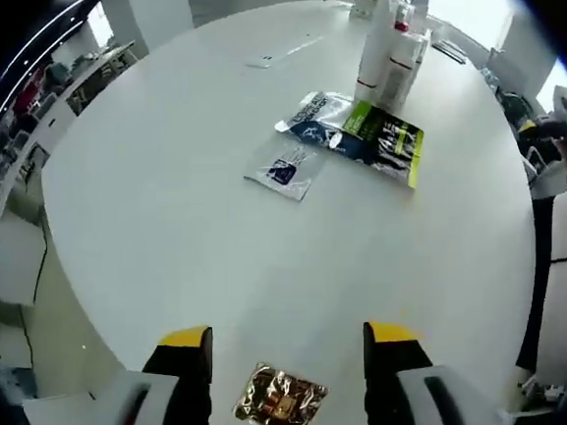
How much distance separates the camera from the tabletop at x=177, y=200? Reply in plain English. Somewhere near 19.3 cm.
closer to camera: the gold foil packet at x=280, y=399 or the sachets at x=354, y=136? Reply in plain English. The gold foil packet is in front.
Depth to point x=161, y=167, please. Reply in plain English. Approximately 21.3 cm.
Okay, point x=246, y=113 versus point x=332, y=239: which one's closer to the camera? Reply in plain English. Point x=332, y=239 is nearer the lens.
Seen from the camera, which is farther off, point x=256, y=255 or point x=125, y=182? Reply in plain English. Point x=125, y=182, it's more distant.
What is the Euclidean distance between the tabletop at x=177, y=200 and the gold foil packet at x=280, y=399? Reply in plain English. Around 20.8 cm.
